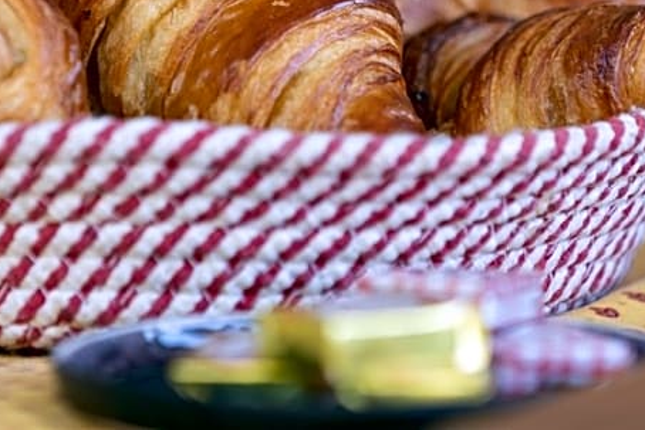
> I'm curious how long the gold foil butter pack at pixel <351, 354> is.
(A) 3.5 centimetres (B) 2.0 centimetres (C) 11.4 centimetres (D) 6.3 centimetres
(D)
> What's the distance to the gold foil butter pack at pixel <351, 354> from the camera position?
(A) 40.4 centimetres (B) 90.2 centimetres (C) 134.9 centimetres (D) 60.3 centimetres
(D)
